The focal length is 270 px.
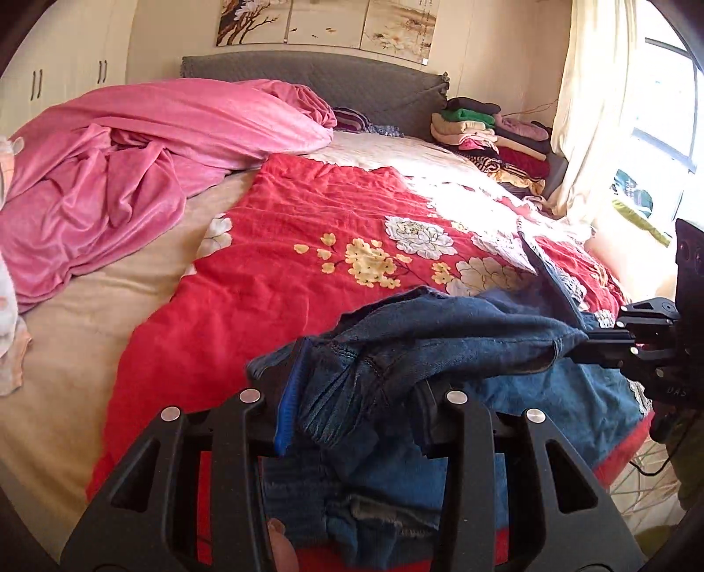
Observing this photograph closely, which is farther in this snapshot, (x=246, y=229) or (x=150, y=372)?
(x=246, y=229)

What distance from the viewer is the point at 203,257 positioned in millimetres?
277

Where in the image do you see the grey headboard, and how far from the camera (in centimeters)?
(352, 84), 165.9 centimeters

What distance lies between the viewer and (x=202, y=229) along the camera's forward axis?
0.355m

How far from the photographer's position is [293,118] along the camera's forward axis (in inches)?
26.90

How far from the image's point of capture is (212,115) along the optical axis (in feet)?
1.455

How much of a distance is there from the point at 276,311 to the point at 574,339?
237 millimetres

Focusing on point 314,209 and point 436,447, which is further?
point 314,209

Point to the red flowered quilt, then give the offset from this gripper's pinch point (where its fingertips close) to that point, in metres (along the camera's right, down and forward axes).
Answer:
(286,273), offset (-0.068, -0.042, 0.153)

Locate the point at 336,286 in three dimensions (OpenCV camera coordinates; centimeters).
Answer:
(-1.5, 0.6, 28.4)

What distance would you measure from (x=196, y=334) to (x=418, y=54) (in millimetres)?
2560

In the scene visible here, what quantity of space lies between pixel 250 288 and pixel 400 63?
7.875 feet

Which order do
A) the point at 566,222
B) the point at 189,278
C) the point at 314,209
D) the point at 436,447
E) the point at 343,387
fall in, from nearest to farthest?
the point at 436,447
the point at 343,387
the point at 189,278
the point at 314,209
the point at 566,222

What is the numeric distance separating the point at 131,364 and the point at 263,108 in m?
0.652

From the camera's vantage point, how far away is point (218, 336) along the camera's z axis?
0.651 feet

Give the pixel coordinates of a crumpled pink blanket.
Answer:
(132, 154)

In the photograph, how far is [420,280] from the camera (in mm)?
313

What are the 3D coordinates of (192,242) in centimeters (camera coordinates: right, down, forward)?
(-21.5, -5.1, 32.2)

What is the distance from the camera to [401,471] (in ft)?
0.402

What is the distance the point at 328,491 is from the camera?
109mm
